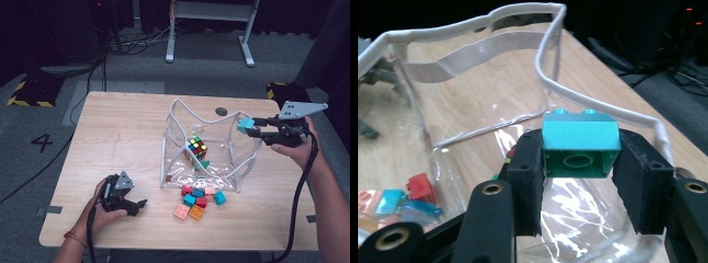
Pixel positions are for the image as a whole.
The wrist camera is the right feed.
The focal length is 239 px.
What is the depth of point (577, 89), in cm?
50.0
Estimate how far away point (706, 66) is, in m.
2.005
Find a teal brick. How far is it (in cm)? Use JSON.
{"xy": [579, 148], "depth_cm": 9.1}
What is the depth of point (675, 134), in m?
0.458
